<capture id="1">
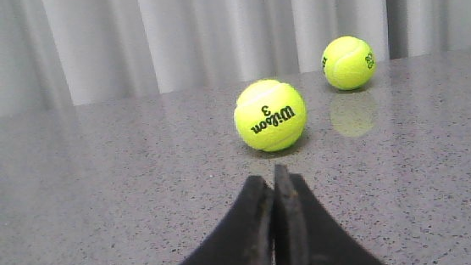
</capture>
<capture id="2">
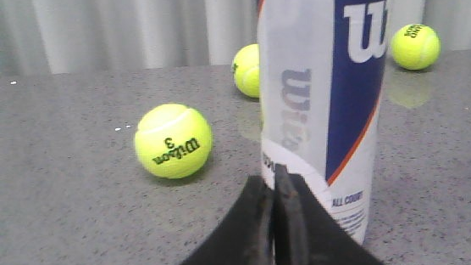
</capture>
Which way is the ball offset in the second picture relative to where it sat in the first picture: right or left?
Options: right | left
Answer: left
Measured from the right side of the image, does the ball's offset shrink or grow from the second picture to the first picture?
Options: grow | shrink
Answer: shrink
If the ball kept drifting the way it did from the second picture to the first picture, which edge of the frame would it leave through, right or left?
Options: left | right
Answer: right
